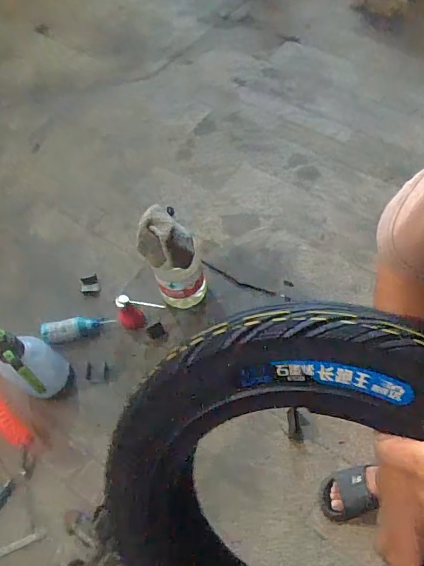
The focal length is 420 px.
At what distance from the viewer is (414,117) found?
1.703m

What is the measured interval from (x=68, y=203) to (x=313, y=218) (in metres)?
0.945

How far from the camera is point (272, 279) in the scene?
1385 millimetres

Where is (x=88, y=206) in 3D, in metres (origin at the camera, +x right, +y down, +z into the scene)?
(-0.459, -0.278, 1.638)

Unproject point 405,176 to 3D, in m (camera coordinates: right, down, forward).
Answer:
(0.604, -0.329, 1.308)

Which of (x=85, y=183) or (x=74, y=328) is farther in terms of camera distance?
(x=85, y=183)

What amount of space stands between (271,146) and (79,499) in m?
1.356

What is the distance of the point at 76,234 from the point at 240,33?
3.709ft

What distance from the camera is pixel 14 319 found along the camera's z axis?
4.707 ft

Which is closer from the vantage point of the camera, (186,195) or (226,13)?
(186,195)

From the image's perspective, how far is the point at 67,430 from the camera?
1.202m

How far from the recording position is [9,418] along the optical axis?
4.045 feet

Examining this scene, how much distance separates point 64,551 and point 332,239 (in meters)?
1.204

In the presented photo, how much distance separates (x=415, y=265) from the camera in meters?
0.310

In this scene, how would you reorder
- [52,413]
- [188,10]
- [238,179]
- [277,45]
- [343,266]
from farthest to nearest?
1. [188,10]
2. [277,45]
3. [238,179]
4. [343,266]
5. [52,413]

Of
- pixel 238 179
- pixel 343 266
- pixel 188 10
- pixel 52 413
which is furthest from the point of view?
pixel 188 10

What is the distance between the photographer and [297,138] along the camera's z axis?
164.4 centimetres

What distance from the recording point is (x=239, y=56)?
1.837 metres

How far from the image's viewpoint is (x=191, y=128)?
1.711m

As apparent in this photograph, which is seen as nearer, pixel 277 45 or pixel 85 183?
pixel 85 183

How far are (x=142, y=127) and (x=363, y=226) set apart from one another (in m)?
0.923

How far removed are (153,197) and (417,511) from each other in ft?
4.581

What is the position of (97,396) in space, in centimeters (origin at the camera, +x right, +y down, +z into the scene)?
(-34.3, 34.3, 125.6)
